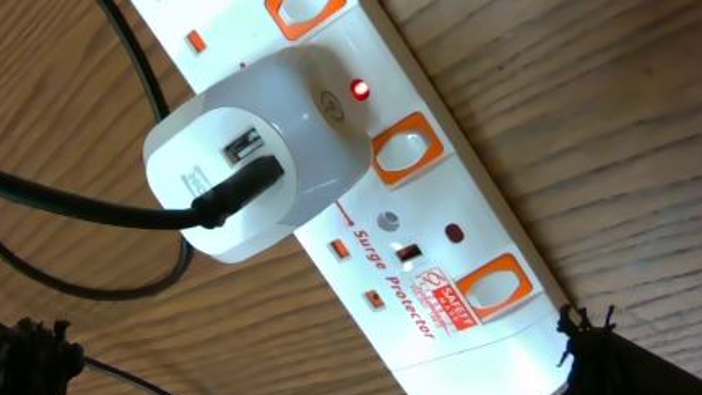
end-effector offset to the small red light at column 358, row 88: Right: 0.4 in / up: 1.0 in / forward: 3.3 in
